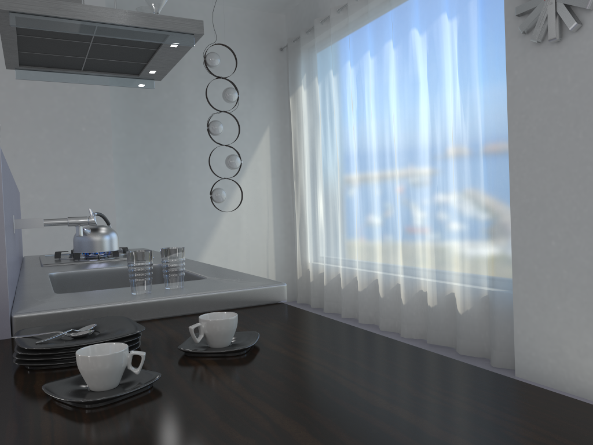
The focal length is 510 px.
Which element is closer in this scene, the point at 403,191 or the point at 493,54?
the point at 493,54

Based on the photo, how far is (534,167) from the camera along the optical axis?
3104 mm

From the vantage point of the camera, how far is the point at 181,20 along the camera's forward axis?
8.35 feet

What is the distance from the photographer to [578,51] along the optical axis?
111 inches

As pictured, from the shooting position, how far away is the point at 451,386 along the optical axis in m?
0.77

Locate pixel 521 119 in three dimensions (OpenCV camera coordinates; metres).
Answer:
(1.39, -0.63, 3.17)

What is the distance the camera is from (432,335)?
13.2 feet

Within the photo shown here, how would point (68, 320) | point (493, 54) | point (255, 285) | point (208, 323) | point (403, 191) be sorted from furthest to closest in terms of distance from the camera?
point (403, 191)
point (493, 54)
point (255, 285)
point (68, 320)
point (208, 323)

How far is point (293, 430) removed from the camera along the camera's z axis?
638 mm

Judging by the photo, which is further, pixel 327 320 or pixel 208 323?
pixel 327 320

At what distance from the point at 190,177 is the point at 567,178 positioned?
12.9 ft

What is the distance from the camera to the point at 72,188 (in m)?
4.39

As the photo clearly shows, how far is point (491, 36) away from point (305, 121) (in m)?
2.61

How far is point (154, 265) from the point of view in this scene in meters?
2.34

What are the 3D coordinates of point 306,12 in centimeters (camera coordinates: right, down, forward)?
(11, -237, 580)

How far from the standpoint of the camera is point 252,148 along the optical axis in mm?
6071

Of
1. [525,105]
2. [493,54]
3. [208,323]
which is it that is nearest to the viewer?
[208,323]

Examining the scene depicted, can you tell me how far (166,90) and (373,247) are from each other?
2.83 meters

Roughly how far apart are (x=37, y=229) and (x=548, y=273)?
12.6ft

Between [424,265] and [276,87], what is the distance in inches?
123

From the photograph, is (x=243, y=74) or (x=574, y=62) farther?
(x=243, y=74)

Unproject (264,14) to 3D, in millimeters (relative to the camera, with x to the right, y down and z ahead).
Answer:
(-384, -2486, 6133)

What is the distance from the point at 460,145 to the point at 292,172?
2.75 m
